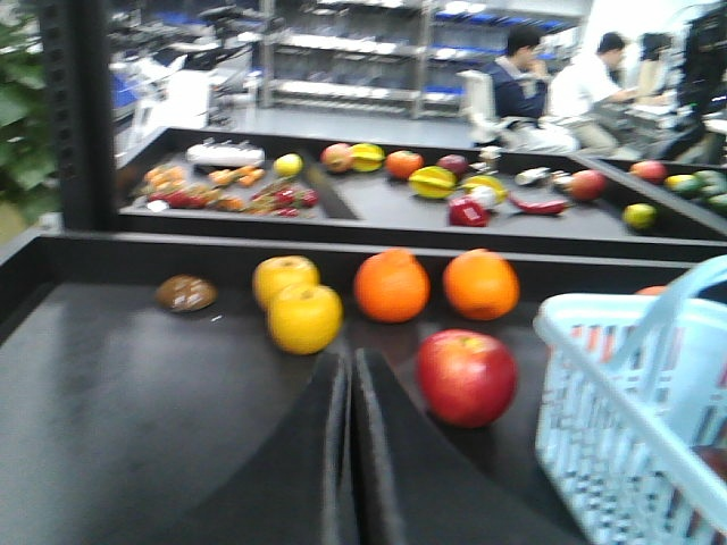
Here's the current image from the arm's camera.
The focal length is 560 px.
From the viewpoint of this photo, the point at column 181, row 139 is 60.2 inches away.
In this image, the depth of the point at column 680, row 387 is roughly 20.9 inches.
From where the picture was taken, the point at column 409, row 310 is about 29.1 inches away.
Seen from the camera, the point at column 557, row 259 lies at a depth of 33.5 inches.
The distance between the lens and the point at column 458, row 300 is 30.2 inches.
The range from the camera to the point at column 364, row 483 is 4.0 inches.
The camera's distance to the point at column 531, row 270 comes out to 33.2 inches.
